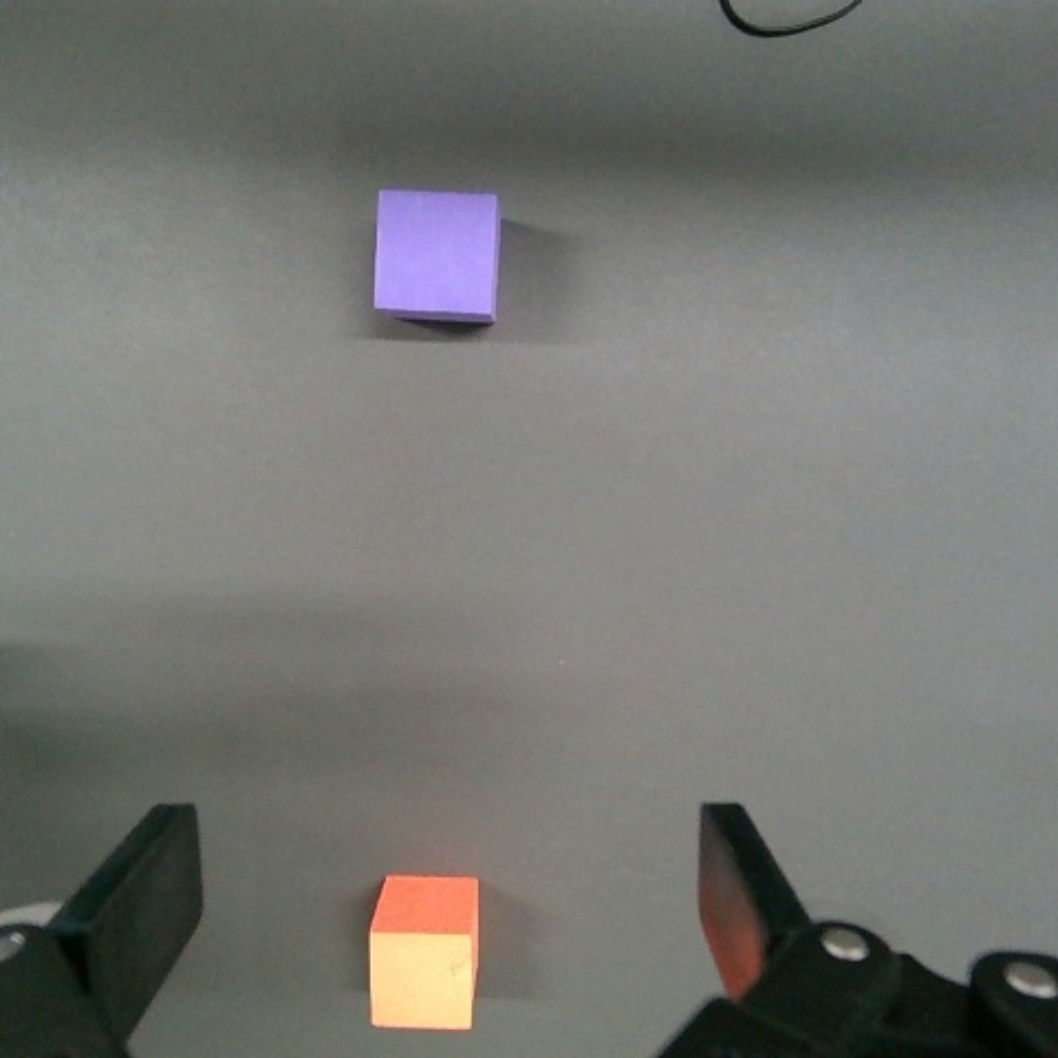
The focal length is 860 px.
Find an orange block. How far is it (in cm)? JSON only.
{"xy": [426, 951], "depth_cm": 49.6}
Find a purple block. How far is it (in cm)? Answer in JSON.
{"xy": [439, 254], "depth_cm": 43.8}
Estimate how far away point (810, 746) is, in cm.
52.7
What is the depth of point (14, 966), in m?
0.10
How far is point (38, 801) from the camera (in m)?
0.56
